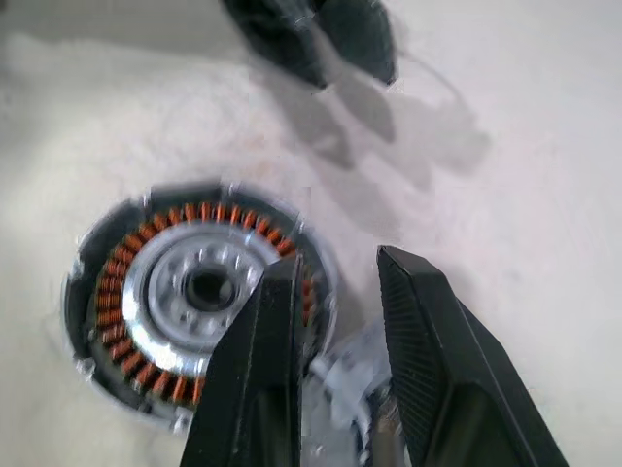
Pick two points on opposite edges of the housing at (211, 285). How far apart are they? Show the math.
Physical size ≈ 9.5 cm
Edges: (75, 361), (312, 229)
Size in pixels = √((312 − 75)² + (361 − 229)²) = 271 px
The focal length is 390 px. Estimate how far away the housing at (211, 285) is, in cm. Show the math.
Depth = focal length × physical size / size in pixels = 390 × 9.5 / 271 = 13.7 cm
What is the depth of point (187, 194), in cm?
16.0
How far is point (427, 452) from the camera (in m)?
0.07
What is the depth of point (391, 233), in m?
0.20
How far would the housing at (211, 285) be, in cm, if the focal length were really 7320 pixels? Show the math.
Depth = focal length × physical size / size in pixels = 7320 × 9.5 / 271 = 256.6 cm
